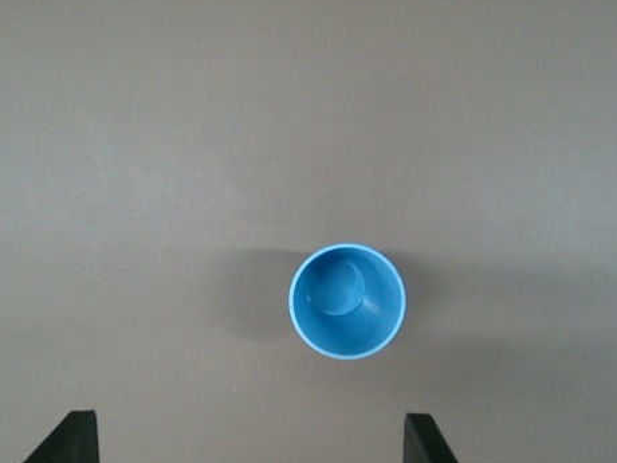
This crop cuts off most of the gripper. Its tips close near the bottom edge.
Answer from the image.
How far are you from the blue cup? Measure from the fingertips. Give it in cm.
Answer: 31.0 centimeters
